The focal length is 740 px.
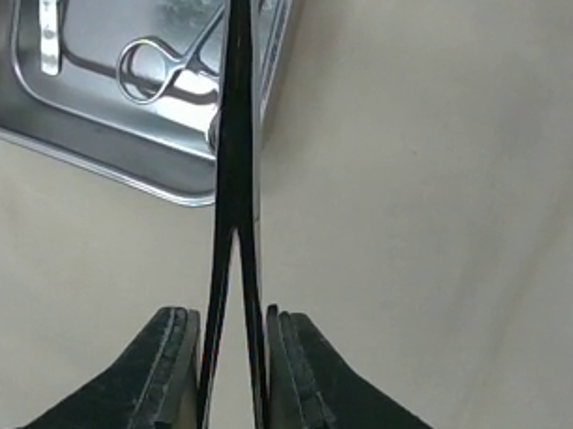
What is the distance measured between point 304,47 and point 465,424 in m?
0.190

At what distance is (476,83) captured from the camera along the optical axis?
1.006 feet

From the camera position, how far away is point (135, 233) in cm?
37.5

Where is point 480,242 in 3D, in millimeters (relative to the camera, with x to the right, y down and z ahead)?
(83, 12, 325)

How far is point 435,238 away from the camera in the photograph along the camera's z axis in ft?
1.083

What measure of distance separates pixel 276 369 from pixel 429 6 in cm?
22.9

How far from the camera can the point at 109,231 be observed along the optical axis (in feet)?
1.246

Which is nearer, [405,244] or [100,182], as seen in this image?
[405,244]

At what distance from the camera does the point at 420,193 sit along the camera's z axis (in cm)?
32.7

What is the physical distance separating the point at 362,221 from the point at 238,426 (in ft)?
0.442

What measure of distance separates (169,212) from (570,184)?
18.3 cm

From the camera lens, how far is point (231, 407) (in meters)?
0.388

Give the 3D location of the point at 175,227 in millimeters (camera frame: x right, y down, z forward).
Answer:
(-56, 7, 367)

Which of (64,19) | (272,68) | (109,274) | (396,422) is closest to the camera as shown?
(396,422)

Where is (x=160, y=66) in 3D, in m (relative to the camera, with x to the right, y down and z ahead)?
(-0.060, -0.069, 0.345)

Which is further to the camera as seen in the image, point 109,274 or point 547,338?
point 109,274

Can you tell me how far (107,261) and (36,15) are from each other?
12.9cm

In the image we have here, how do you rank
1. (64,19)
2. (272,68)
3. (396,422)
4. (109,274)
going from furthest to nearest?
(109,274), (64,19), (272,68), (396,422)

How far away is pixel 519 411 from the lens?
342 millimetres

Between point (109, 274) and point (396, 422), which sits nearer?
point (396, 422)

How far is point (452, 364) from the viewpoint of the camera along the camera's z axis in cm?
34.5

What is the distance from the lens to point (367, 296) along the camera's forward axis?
347 millimetres

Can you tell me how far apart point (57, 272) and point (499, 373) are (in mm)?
233
